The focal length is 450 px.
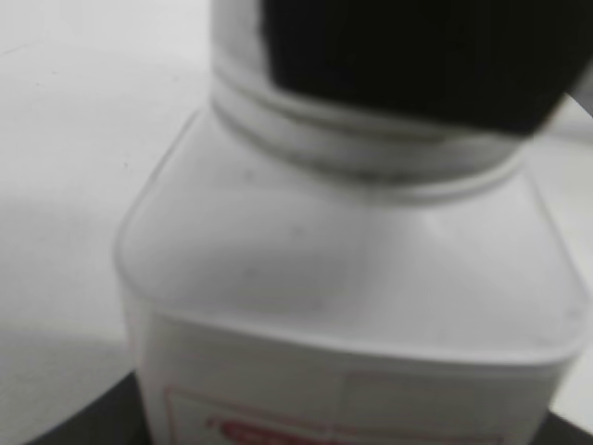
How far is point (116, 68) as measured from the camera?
11.17 inches

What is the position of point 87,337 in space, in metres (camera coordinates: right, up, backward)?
(-0.062, -0.039, -0.137)

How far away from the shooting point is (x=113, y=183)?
19.7cm

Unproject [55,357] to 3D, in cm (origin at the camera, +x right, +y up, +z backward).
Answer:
(-6.8, -4.3, -13.1)

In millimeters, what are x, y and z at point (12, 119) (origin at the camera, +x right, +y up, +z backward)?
(-139, 43, -225)

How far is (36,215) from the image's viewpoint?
0.175 m

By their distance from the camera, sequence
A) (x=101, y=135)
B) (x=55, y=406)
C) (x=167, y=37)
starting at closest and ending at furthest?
1. (x=55, y=406)
2. (x=101, y=135)
3. (x=167, y=37)

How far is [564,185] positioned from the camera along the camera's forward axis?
243 mm

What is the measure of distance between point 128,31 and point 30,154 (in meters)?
0.161

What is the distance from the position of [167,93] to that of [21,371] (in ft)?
0.593

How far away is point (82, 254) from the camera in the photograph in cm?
16.3

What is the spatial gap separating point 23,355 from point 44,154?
108mm

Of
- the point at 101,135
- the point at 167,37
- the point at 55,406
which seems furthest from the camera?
the point at 167,37

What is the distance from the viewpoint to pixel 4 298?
5.59 inches

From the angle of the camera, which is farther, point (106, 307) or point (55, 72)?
point (55, 72)

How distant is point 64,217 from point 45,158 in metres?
0.043

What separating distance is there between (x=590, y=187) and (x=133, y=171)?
0.762 ft

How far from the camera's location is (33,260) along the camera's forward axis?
0.515 feet

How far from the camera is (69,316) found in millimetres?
142

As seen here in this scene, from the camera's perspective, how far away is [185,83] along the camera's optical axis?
27.9 centimetres

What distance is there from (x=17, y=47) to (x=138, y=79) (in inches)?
3.28

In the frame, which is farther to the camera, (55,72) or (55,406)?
(55,72)

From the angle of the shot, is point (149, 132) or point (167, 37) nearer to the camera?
point (149, 132)
